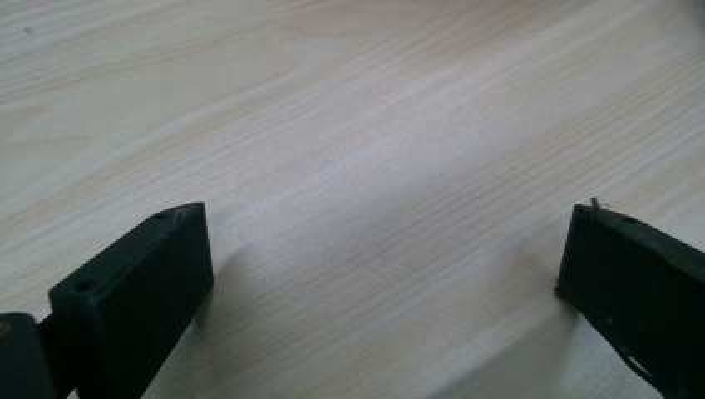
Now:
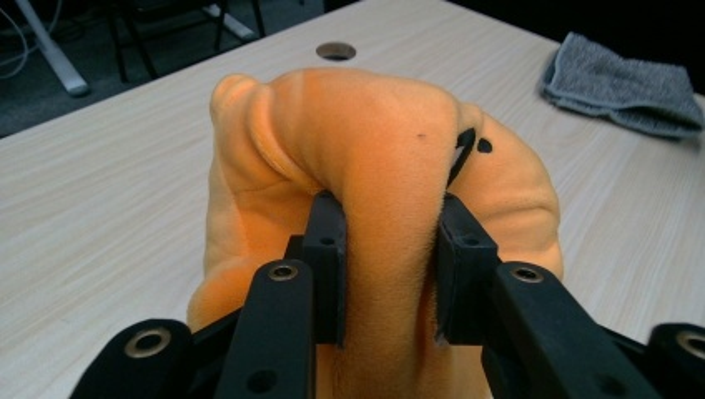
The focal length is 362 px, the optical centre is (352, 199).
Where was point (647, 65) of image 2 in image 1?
out of view
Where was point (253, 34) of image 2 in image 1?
out of view
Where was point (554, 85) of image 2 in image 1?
out of view
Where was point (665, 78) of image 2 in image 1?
out of view
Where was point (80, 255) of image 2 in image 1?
out of view
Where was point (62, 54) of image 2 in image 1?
out of view
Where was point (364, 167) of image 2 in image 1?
out of view
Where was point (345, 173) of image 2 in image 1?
out of view
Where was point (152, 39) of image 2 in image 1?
out of view
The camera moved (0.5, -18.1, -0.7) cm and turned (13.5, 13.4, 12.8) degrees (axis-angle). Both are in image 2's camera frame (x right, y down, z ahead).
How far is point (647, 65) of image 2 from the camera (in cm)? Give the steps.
In image 1: out of view, so can't triangulate
Depth by eye ≈ 41.9 cm
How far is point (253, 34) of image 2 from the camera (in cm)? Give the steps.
In image 1: out of view, so can't triangulate
Depth by eye ≈ 170.2 cm
